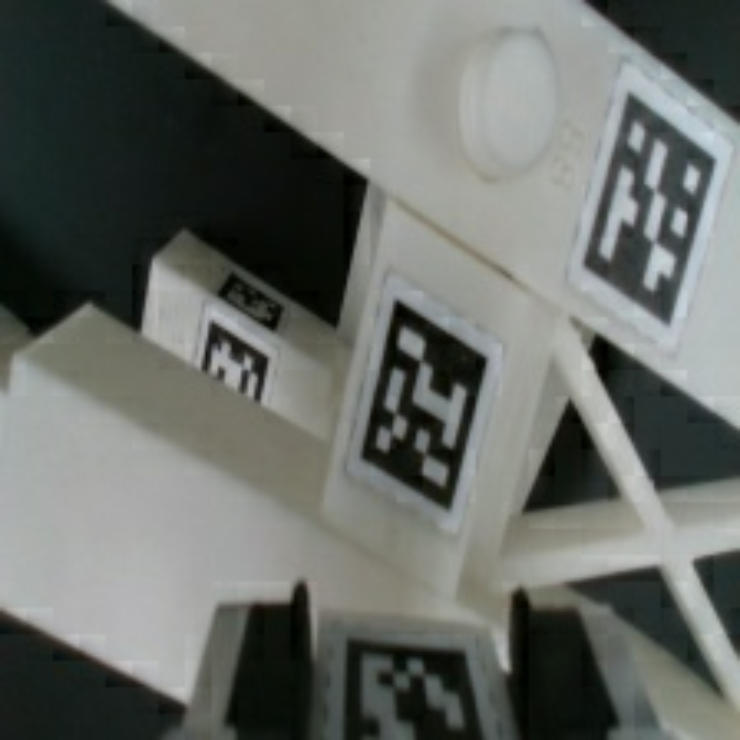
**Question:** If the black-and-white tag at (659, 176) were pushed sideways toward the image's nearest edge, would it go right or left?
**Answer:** right

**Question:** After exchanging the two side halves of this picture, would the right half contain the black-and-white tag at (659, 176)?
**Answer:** no

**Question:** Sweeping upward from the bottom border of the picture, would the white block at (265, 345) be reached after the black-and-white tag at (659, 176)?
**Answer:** no

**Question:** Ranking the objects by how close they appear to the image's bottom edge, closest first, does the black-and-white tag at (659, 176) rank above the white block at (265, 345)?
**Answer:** no

